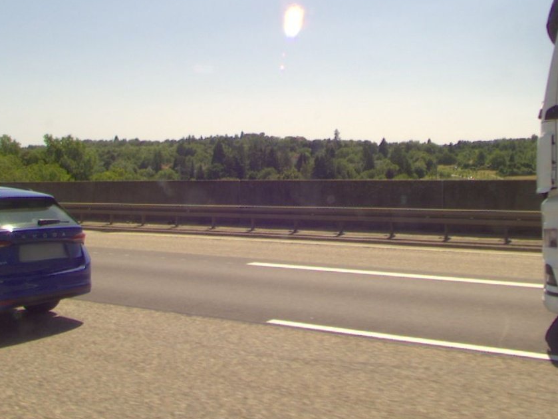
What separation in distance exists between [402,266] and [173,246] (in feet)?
18.5

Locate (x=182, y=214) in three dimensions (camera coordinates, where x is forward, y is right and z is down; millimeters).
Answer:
(18784, -2771, 130)

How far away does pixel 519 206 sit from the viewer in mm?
15196

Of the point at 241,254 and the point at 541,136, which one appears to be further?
the point at 241,254

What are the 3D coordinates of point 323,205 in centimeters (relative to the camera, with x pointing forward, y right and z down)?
(1779, 120, -12)

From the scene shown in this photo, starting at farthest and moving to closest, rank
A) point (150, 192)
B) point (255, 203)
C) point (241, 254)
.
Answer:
point (150, 192) > point (255, 203) > point (241, 254)

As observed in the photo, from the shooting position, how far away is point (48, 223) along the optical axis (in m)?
6.31

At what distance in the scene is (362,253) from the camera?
1347 cm

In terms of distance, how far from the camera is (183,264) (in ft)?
38.7

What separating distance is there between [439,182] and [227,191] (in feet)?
20.8

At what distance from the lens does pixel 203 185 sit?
1982 centimetres

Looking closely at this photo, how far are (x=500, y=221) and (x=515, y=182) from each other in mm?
1394

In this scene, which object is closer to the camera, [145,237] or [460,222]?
[460,222]

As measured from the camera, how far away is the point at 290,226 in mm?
18314

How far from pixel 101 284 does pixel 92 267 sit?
0.20 meters

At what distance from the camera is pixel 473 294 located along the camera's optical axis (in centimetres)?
875

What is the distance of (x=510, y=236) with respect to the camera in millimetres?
15203

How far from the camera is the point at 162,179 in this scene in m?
20.7

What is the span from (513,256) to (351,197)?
206 inches

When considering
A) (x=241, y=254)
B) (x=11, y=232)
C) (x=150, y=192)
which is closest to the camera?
(x=11, y=232)

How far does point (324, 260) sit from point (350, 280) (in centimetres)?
242

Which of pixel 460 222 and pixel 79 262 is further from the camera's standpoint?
pixel 460 222

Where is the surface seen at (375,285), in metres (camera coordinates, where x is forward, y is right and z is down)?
(9.52, 1.39, 1.04)
